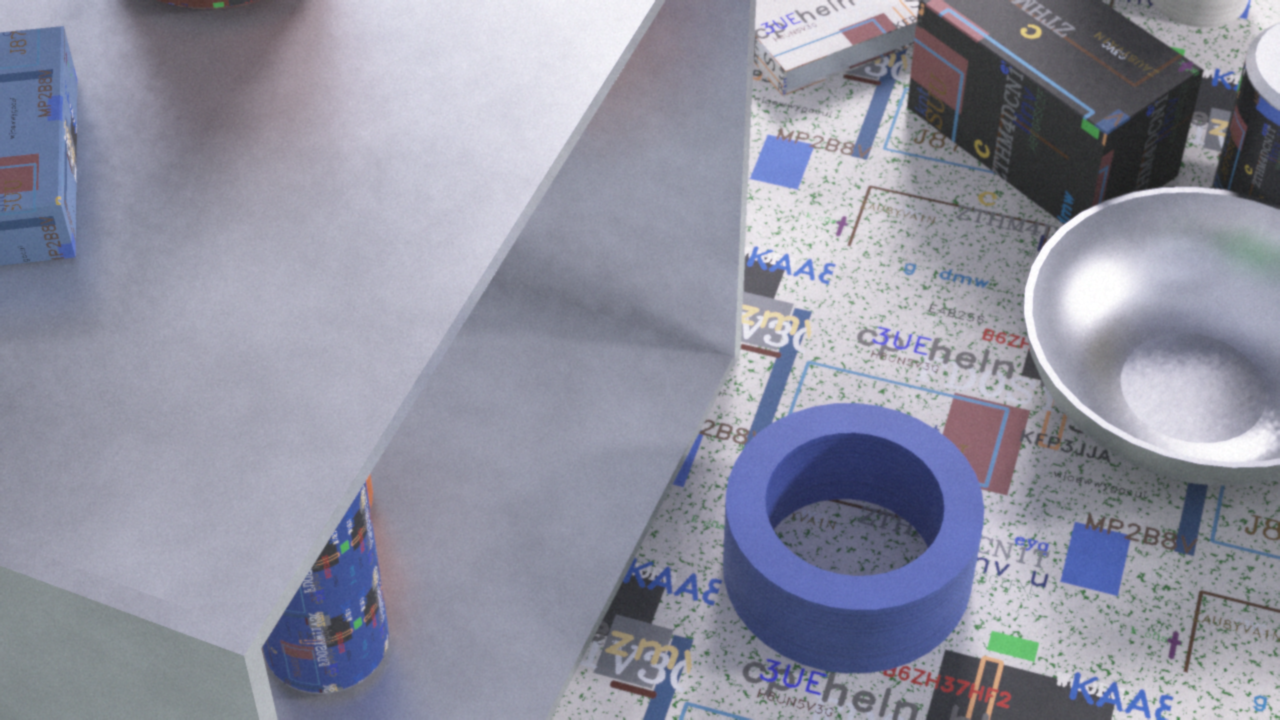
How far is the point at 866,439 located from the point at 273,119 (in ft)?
1.138

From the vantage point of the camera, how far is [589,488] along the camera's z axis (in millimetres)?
1041

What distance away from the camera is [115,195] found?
747 millimetres

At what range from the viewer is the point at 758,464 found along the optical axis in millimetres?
999

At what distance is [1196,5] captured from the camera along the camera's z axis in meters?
1.239

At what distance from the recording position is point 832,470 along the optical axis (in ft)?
3.378

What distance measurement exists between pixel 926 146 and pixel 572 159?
23.7cm

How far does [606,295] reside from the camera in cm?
109.7

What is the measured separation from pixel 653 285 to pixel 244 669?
470 millimetres

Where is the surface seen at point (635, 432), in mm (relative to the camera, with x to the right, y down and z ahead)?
(-2, 33, 1062)

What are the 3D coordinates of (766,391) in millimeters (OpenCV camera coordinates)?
(59, 15, 1088)

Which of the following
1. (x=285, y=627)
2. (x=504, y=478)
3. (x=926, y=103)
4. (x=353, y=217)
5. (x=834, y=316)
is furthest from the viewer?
(x=926, y=103)

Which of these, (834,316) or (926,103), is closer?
(834,316)

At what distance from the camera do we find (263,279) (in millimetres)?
723

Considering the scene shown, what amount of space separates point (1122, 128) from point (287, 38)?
0.464m

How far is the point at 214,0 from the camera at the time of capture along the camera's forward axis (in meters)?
0.795

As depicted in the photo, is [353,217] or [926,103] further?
[926,103]

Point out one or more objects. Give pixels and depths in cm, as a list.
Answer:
- bowl (1166, 331): 110.5 cm
